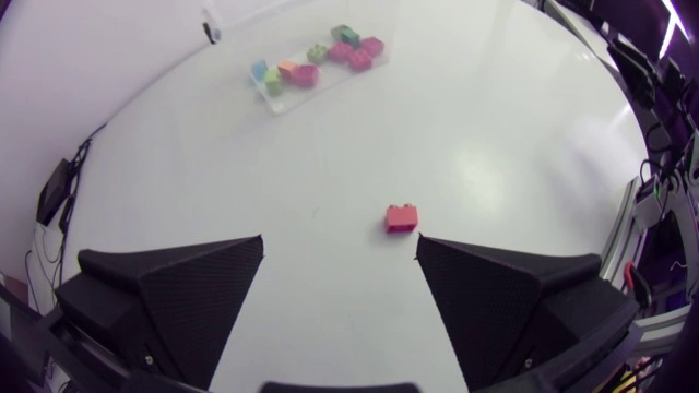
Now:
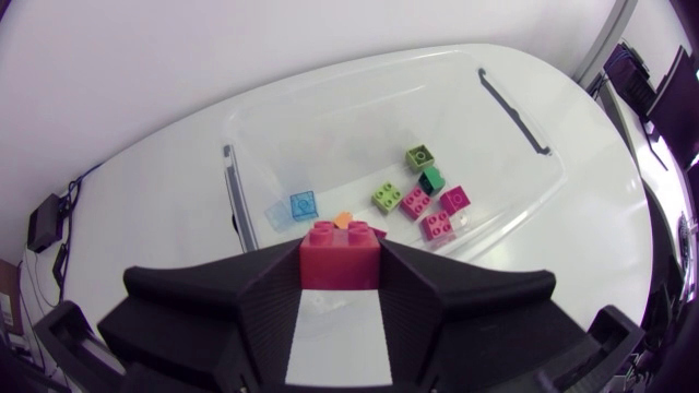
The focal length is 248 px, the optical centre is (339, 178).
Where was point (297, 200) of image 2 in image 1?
[255, 67]
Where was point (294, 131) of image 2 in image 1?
[243, 9]
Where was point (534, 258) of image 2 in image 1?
[466, 78]
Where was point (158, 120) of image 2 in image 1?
[155, 73]
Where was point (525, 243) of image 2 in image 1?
[452, 69]
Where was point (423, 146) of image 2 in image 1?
[343, 25]
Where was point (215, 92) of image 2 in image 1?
[197, 43]
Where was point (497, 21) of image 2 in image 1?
out of view
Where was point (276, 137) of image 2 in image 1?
[233, 13]
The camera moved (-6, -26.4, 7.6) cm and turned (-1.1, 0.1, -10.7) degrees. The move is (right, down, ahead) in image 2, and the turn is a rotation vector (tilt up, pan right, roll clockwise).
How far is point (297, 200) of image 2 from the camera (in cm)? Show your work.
Same point in image 1: (255, 67)
Lens distortion: too large to triangulate
Estimated depth ~ 31.9 cm
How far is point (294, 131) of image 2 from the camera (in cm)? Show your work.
Same point in image 1: (243, 9)
Lens distortion: too large to triangulate
Estimated depth ~ 23.8 cm
